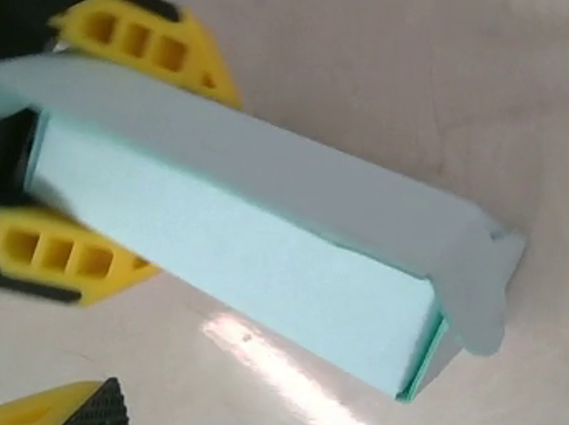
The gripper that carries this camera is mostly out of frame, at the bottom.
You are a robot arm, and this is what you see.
tool tip to the box located at (251, 242) (cm) = 9.6
